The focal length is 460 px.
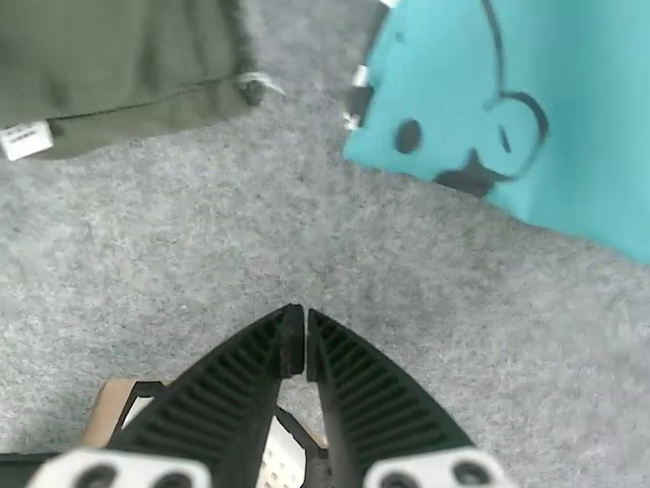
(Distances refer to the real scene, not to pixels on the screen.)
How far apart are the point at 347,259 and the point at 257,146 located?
64 mm

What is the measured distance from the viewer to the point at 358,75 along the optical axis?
0.560 ft

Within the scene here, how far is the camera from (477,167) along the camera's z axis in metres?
0.156

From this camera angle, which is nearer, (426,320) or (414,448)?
(414,448)

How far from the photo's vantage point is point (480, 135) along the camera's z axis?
0.152 m

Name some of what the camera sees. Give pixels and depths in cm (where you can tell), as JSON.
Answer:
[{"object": "brown base plate", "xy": [114, 422]}, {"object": "white label", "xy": [25, 141], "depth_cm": 18.9}, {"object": "teal shirt", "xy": [519, 112], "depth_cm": 15.1}]

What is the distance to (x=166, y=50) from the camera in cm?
17.4

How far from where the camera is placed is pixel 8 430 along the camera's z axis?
0.261 metres

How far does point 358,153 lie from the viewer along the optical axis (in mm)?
156

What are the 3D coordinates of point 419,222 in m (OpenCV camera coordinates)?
(0.038, -0.010, 0.202)

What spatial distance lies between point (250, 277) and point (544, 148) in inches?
5.29

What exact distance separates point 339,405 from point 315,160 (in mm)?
117

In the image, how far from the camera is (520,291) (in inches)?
8.51

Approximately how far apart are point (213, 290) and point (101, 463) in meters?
0.150

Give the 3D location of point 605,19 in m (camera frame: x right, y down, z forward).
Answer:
(0.079, -0.065, 0.133)

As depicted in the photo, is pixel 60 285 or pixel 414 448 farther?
pixel 60 285

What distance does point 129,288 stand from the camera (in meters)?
0.219
